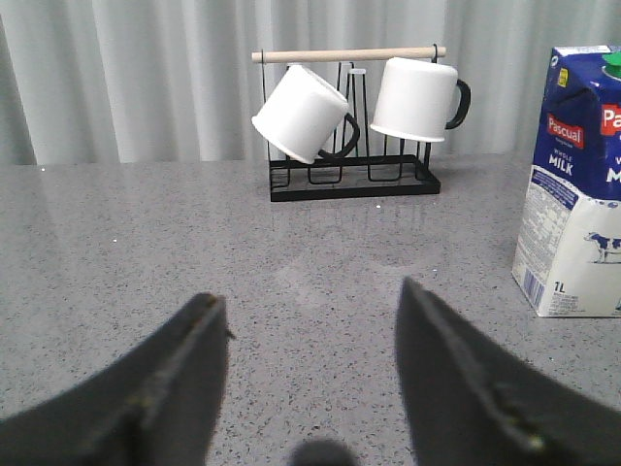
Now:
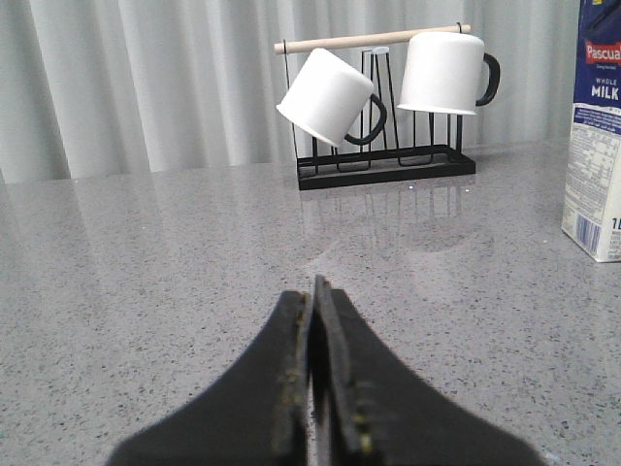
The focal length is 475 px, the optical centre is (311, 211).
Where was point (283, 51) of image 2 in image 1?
[260, 61]
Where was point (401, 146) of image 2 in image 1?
[371, 152]
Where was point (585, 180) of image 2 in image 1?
[535, 239]
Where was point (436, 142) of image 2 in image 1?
[405, 152]
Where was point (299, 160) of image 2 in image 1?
[271, 163]
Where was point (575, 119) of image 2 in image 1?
[533, 180]
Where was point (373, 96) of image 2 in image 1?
[347, 115]
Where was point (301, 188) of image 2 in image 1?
[272, 200]
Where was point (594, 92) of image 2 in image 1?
[551, 161]
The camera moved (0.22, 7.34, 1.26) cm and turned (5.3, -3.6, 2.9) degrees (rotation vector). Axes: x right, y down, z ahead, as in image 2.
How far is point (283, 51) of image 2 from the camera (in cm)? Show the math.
Match in image 1: (260, 61)
Lens distortion: small
With the camera's turn undone = (260, 61) rotated by (-5.3, 3.6, -2.9) degrees = (285, 111)
Shift in y = 111 - 51 = 60 px
Pixels from centre = 111 - 211 = -100 px
Depth = (focal length · move down - pixels from centre · move ahead) / shift = (475 · 7.34 - (-100) · 1.26) / 60 = (3486.5 - (-126)) / 60 = 3612.5 / 60 = 60.2 cm
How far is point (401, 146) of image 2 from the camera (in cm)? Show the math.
Match in image 1: (371, 152)
Lens distortion: small
With the camera's turn undone = (371, 152) rotated by (-5.3, 3.6, -2.9) degrees = (399, 192)
Shift in y = 192 - 146 = 46 px
Pixels from centre = 192 - 211 = -19 px
Depth = (focal length · move down - pixels from centre · move ahead) / shift = (475 · 7.34 - (-19) · 1.26) / 46 = (3486.5 - (-23.94)) / 46 = 3510.44 / 46 = 76.3 cm
